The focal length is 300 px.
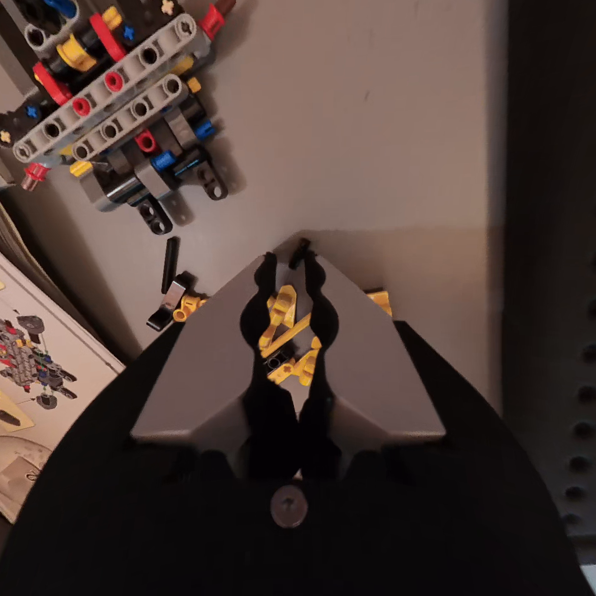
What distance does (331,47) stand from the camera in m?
0.12

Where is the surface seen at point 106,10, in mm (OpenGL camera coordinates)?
(-73, 110, -113)

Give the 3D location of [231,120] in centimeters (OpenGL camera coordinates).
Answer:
(-2.9, 7.8, -13.2)

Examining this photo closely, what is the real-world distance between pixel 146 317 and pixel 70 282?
0.05m

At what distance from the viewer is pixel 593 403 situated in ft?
0.47

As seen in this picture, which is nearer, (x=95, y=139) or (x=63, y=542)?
(x=63, y=542)

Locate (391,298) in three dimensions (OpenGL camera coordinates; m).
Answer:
(0.048, 0.000, -0.156)

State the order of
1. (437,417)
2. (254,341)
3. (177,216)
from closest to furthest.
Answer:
(437,417) → (254,341) → (177,216)

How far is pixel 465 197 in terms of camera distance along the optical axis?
0.14m

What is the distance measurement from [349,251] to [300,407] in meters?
0.10

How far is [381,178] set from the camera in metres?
0.14

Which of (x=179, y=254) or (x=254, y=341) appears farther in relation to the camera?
(x=179, y=254)

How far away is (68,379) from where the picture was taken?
0.623 ft

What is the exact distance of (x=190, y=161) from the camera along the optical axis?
12.5cm

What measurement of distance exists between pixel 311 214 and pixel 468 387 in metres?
0.10

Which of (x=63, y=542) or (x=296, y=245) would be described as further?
(x=296, y=245)

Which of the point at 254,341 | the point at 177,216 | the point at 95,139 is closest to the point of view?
the point at 254,341

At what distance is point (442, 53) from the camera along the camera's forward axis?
11.6 cm

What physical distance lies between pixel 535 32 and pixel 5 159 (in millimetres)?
230

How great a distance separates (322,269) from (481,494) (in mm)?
84

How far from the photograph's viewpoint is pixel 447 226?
14.0 centimetres

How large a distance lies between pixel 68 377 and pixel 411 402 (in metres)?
0.21

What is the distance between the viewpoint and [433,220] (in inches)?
5.52
